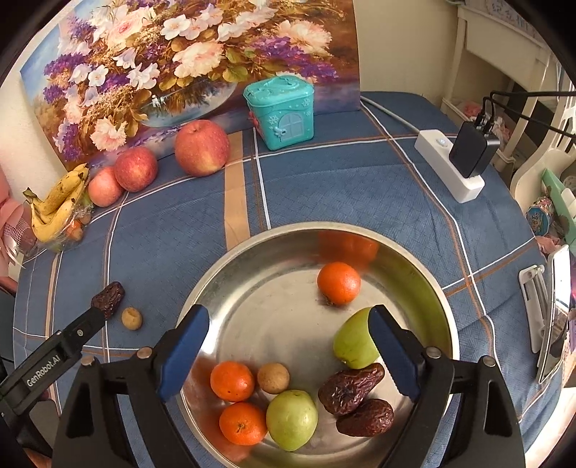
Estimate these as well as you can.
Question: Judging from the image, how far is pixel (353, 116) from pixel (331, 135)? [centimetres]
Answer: ~7.3 centimetres

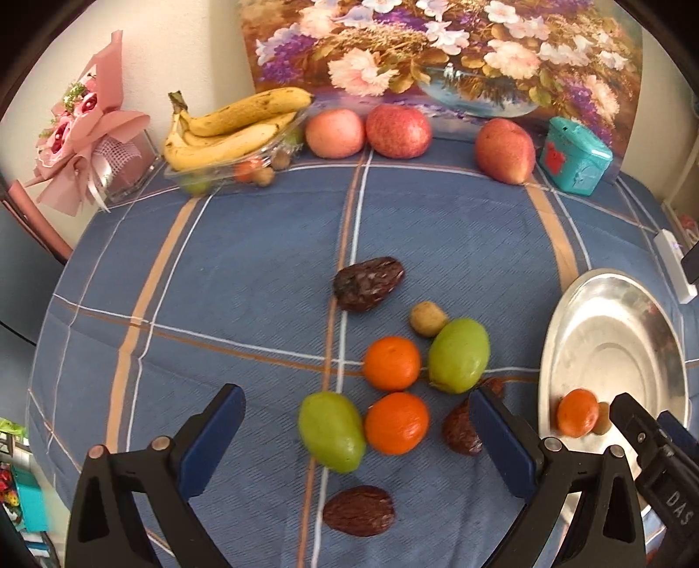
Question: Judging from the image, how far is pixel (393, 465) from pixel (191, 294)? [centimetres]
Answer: ~23.2 centimetres

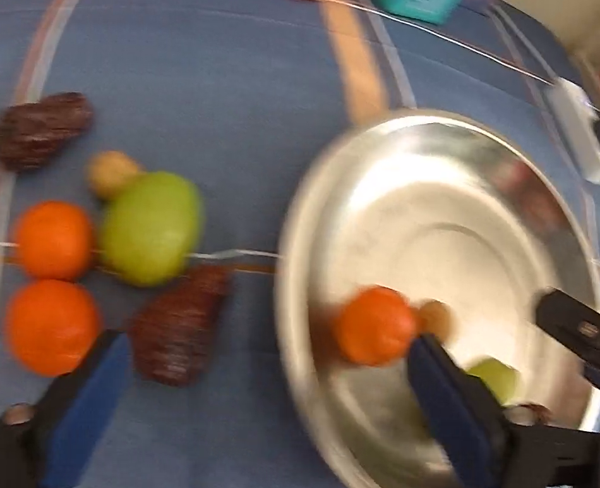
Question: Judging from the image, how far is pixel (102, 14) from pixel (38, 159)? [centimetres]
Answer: ~12.7 centimetres

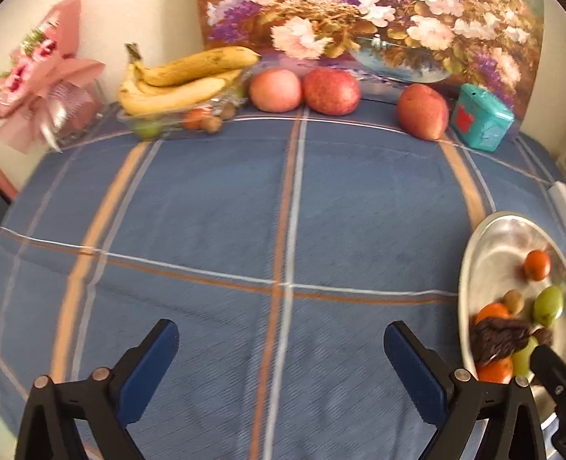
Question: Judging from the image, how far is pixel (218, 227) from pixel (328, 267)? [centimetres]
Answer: ~10.6 centimetres

